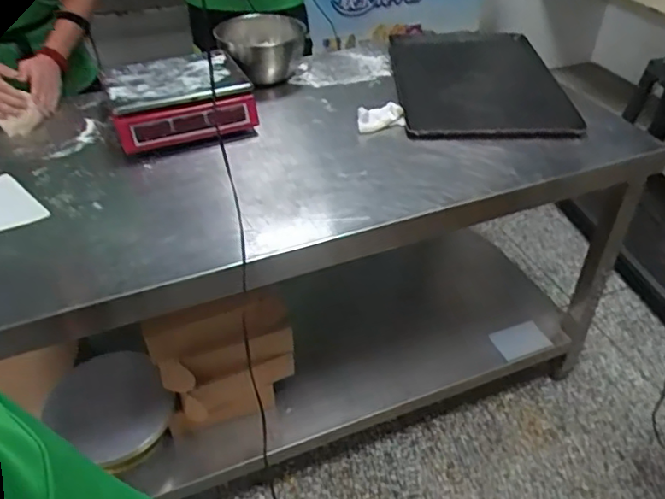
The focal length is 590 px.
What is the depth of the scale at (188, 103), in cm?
137.8
